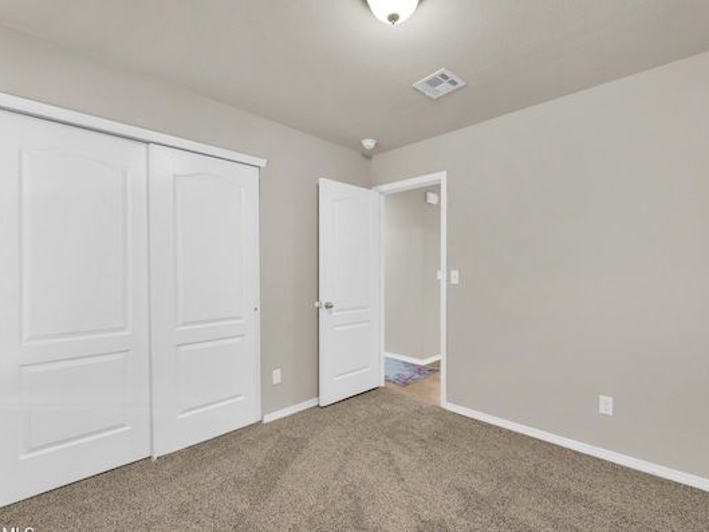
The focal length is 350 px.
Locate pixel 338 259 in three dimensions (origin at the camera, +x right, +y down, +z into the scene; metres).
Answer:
(-0.14, -0.06, 3.40)

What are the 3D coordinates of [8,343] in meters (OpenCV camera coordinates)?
(-1.82, 0.42, 1.94)

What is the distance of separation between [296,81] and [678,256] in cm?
264

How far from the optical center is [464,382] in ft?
9.99

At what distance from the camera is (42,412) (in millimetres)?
2015

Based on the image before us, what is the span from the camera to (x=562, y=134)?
8.24 feet

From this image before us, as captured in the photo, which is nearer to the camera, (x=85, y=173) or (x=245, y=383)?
(x=85, y=173)

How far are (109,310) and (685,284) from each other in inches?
138

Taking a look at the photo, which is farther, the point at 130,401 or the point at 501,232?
the point at 501,232

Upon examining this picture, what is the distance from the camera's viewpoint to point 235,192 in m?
2.79

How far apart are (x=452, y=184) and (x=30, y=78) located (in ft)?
9.52

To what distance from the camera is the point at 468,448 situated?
2445mm

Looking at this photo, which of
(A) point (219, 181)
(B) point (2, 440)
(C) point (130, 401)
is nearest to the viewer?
(B) point (2, 440)

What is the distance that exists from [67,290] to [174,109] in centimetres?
136

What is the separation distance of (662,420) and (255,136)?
3.48 metres

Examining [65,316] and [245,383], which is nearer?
[65,316]

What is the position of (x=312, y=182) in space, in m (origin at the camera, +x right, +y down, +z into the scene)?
(-0.38, -0.77, 3.32)

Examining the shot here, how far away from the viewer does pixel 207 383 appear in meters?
2.62

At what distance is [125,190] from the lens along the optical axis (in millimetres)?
2308

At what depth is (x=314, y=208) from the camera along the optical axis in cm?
332

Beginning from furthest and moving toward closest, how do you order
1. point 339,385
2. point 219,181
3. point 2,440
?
point 339,385
point 219,181
point 2,440

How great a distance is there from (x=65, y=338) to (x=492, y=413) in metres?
3.04

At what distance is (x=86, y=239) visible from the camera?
2166 mm
